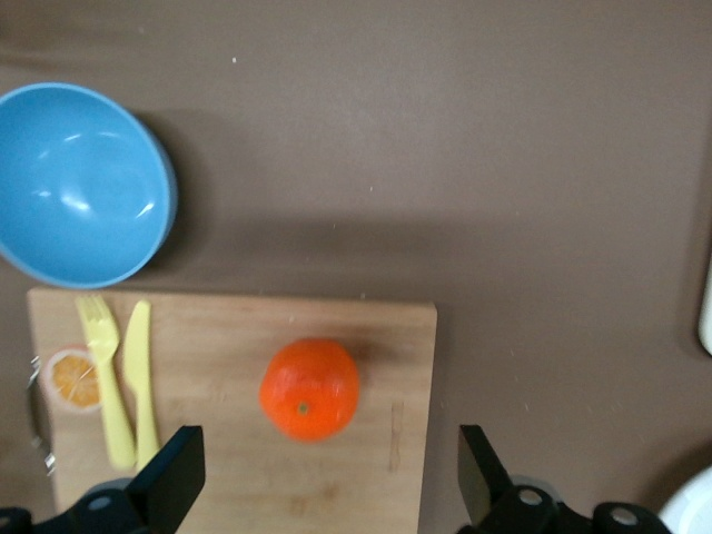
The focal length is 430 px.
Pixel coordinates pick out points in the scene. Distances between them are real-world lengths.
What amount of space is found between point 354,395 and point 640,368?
24.9 cm

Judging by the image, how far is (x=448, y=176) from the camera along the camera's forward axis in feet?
1.09

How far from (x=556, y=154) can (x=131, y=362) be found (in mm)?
377

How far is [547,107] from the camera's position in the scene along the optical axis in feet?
1.05

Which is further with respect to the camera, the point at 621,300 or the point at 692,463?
the point at 692,463

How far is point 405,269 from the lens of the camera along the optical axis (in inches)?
13.75

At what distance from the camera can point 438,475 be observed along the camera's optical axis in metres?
0.39

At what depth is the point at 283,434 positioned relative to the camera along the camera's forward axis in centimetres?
37.0

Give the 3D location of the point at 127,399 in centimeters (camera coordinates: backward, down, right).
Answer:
(-36.3, 10.9, -19.7)

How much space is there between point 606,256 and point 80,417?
461mm

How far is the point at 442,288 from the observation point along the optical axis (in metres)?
0.35

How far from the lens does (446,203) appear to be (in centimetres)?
33.7

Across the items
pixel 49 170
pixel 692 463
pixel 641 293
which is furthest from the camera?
pixel 692 463

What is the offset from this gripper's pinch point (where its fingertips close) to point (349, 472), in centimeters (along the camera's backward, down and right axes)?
(-21.2, 11.4, 0.2)

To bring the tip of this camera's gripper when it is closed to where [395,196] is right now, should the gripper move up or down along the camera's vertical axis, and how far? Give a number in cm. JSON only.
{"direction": "up", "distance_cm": 12.1}

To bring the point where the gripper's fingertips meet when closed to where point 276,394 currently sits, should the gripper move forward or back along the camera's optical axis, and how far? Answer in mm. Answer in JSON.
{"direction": "forward", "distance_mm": 137}

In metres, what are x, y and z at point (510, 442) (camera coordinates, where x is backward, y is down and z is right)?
(-0.383, 0.152, 0.134)

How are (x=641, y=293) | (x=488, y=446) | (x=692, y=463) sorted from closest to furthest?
(x=488, y=446) < (x=641, y=293) < (x=692, y=463)

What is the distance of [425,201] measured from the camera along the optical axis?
0.34 metres

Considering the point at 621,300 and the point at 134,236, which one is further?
the point at 621,300

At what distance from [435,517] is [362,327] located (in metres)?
0.21

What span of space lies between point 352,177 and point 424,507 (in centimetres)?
30.7

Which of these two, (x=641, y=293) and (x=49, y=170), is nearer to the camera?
(x=49, y=170)

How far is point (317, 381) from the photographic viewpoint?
300mm

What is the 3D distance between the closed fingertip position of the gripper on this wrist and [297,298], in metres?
0.19

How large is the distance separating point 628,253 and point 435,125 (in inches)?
7.33

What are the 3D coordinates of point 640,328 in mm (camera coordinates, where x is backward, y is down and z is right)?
(-358, 48, 235)
